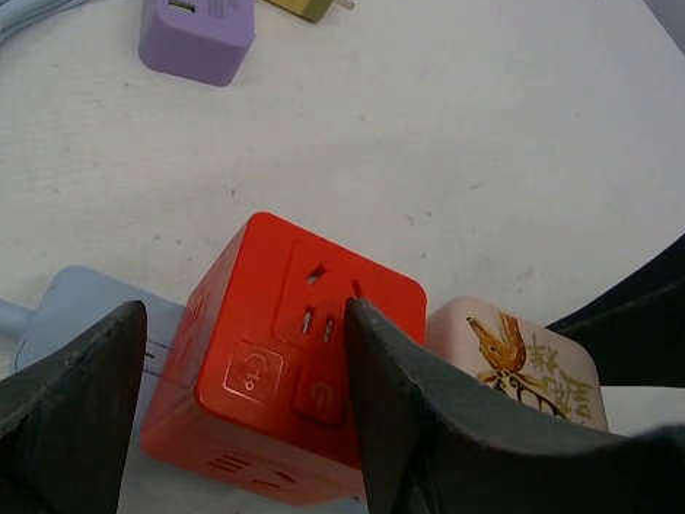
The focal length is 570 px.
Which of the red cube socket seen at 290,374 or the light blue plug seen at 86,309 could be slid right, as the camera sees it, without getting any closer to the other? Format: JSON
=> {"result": "the red cube socket"}
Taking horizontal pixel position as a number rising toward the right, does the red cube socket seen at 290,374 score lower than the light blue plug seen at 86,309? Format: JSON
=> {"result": "no"}
